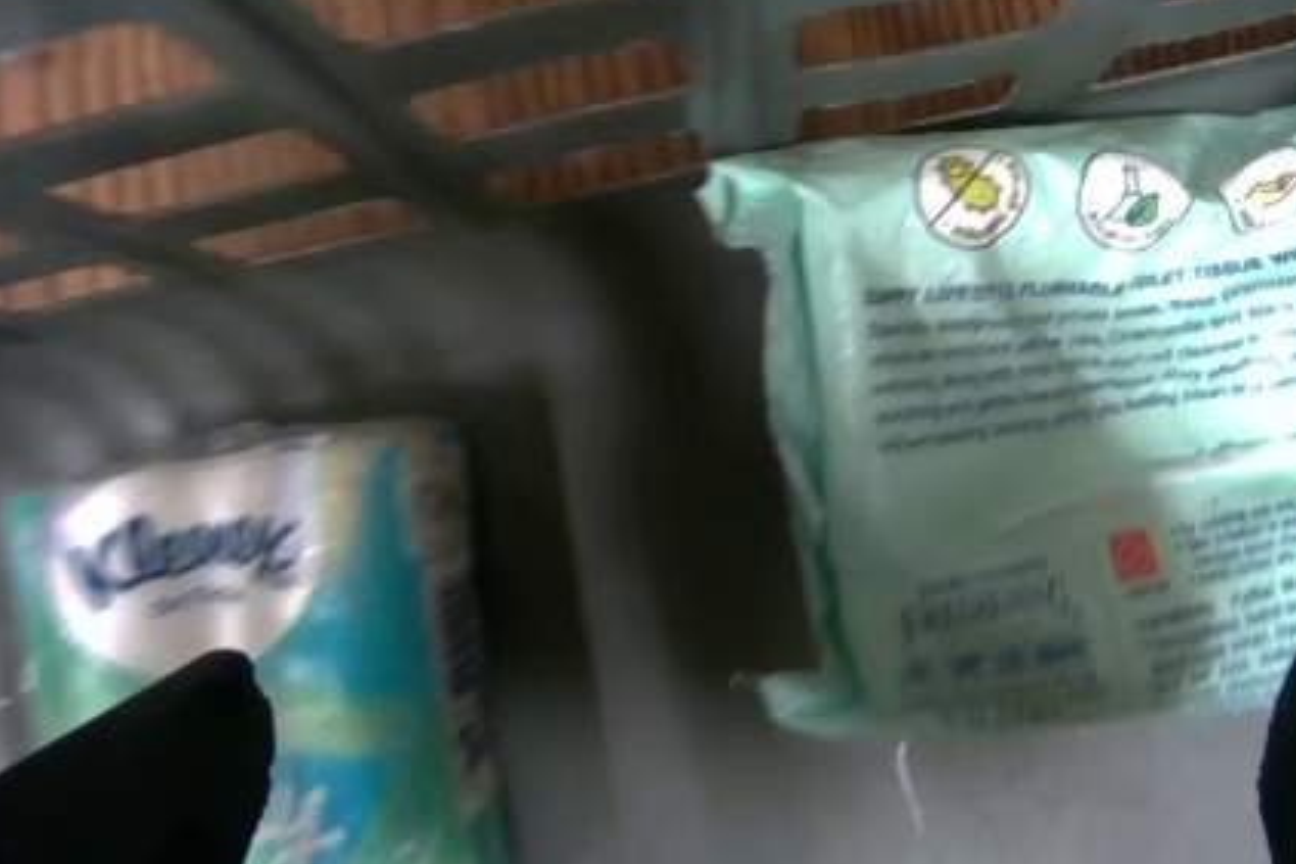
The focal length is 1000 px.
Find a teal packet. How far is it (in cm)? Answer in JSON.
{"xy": [1227, 387], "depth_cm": 11.3}
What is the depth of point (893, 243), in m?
0.106
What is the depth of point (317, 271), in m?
0.139
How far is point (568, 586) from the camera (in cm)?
14.3
